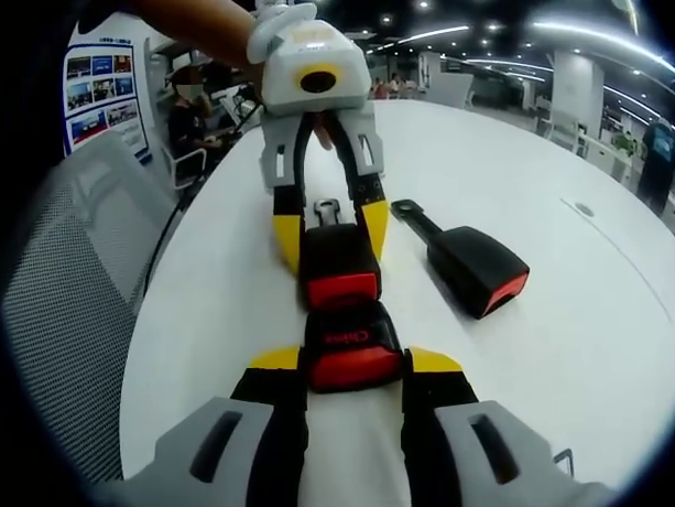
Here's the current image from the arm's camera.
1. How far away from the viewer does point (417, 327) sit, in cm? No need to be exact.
14 cm
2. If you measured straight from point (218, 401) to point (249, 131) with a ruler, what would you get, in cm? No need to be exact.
102 cm
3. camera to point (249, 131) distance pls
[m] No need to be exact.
0.84 m
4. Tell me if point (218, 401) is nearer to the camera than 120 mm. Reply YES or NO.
YES
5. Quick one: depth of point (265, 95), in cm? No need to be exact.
12 cm
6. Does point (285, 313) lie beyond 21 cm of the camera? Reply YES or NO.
NO
